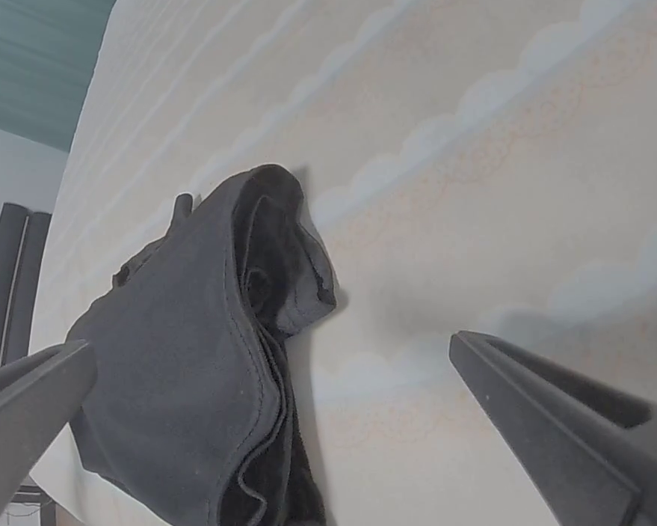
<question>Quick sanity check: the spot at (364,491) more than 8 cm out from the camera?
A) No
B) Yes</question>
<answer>B</answer>
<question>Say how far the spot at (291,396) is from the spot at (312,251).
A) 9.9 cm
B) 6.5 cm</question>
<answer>B</answer>
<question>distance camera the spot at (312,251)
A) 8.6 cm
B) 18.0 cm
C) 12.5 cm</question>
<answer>B</answer>
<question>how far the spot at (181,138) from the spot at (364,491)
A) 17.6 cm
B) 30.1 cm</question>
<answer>B</answer>
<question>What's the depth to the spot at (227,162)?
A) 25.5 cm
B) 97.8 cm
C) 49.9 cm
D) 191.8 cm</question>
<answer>A</answer>
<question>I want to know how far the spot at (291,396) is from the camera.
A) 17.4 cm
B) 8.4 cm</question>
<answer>A</answer>
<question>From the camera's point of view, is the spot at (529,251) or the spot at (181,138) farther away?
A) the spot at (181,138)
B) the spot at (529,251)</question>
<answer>A</answer>
